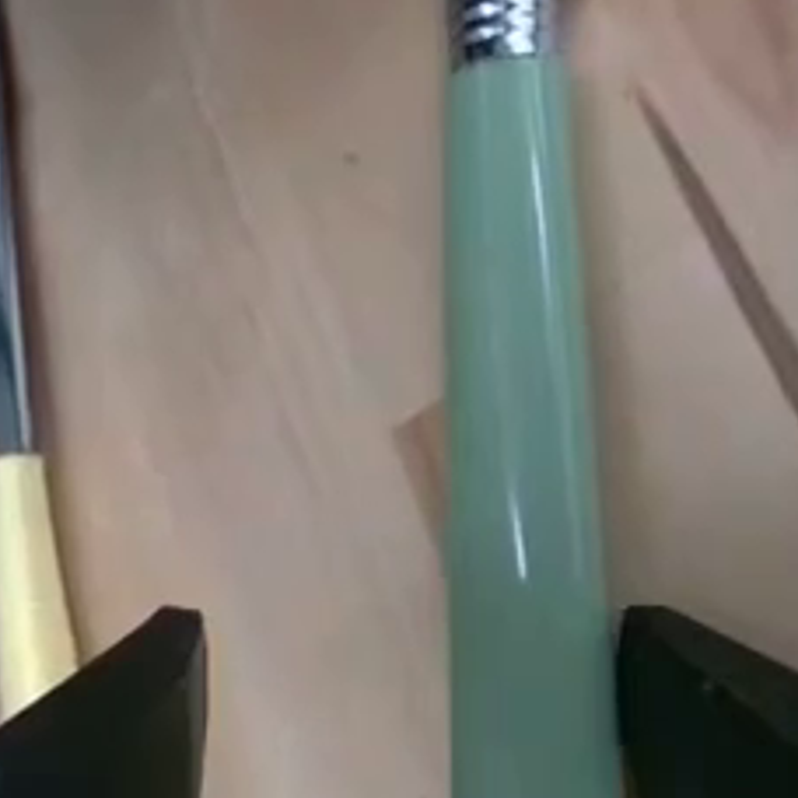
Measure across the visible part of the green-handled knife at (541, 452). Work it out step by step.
Real span ≈ 1.4 cm
Edge pixels: (450, 455), (597, 451)
Apparent span = sqrt((597 - 450)^2 + (455 - 451)^2) = 147 px
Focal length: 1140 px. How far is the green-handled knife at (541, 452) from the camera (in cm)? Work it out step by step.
Distance = focal length * real span / apparent span = 1140 * 1.4 / 147 = 10.9 cm
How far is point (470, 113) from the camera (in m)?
0.108
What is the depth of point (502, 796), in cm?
10.6
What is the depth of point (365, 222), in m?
0.133
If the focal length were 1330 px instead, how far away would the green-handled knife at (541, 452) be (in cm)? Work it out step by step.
Distance = focal length * real span / apparent span = 1330 * 1.4 / 147 = 12.7 cm
